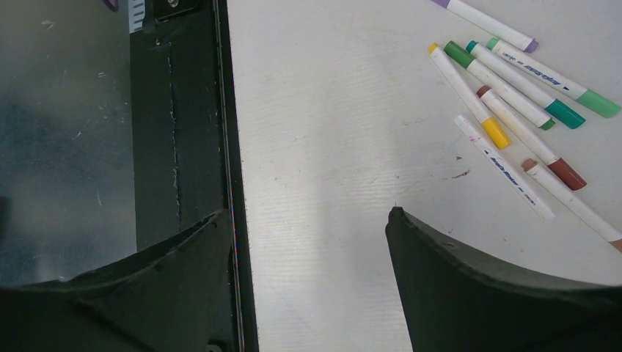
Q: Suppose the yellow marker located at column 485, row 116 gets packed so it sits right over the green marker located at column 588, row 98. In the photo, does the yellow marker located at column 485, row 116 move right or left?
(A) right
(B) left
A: A
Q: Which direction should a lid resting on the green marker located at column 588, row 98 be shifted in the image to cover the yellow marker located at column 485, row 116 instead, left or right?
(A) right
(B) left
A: B
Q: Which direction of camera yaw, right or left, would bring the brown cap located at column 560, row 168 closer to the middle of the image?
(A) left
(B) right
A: B
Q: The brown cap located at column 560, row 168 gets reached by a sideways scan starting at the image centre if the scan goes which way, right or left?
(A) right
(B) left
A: A
